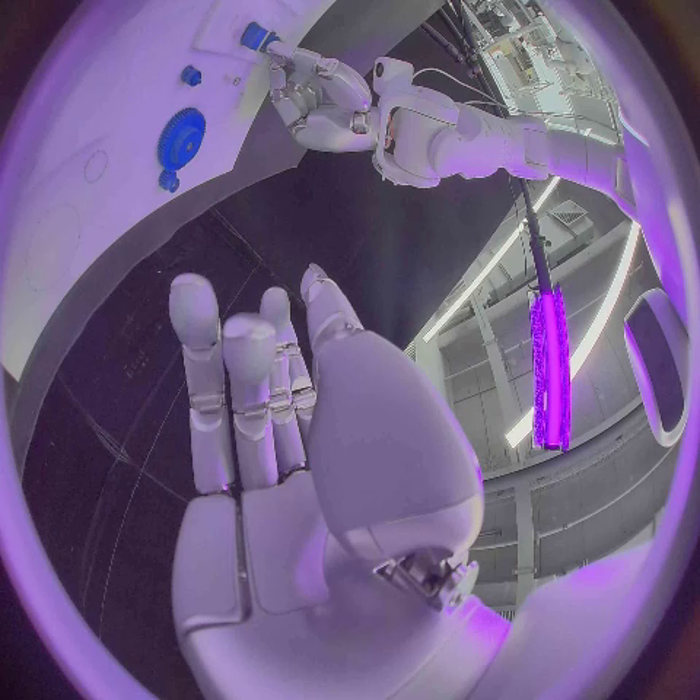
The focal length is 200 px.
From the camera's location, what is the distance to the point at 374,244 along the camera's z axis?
1035mm

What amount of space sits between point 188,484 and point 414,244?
1426 millimetres

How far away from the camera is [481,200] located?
945mm

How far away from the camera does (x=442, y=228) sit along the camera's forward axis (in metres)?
1.028

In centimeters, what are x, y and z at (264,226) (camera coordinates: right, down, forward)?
(-36.7, -45.7, 80.3)

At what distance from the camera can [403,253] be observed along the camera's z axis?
3.557 feet

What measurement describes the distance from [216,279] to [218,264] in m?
0.053

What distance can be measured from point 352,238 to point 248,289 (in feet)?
1.874

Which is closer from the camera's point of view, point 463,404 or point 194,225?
point 194,225

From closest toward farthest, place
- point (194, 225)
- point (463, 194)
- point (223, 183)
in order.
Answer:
point (223, 183)
point (194, 225)
point (463, 194)

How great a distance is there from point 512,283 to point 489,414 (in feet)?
6.144

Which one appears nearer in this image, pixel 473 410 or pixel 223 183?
pixel 223 183

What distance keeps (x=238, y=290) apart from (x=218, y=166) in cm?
60.4

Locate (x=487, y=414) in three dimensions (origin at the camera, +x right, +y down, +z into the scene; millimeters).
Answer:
(1986, 725, 2227)

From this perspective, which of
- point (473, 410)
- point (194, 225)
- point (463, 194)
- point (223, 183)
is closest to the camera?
point (223, 183)

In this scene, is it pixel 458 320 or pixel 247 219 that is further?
pixel 458 320

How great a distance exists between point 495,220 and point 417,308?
0.794 m

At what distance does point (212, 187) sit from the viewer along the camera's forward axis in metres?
0.252

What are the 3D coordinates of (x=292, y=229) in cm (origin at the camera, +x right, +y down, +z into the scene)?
(-25.0, -46.7, 87.1)

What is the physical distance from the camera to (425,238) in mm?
1050

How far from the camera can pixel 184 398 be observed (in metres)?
0.575

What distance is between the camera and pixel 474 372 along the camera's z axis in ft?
8.595

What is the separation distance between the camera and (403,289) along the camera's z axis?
1211 mm
